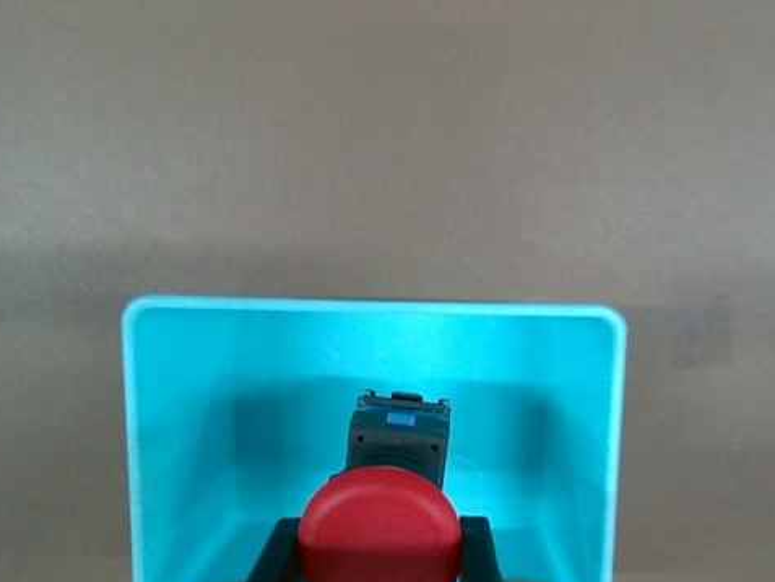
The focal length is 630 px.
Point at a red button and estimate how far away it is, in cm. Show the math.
Location: (379, 532)
Endpoints: (299, 547), (460, 547)
Apparent span = 460 − 299 = 161 px
True span ≈ 3.8 cm
Distance from the camera = focal length × true span / apparent span = 630 × 3.8 / 161 = 14.9 cm
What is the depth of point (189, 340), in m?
0.223
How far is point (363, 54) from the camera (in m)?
0.242
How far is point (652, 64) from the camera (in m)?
0.241
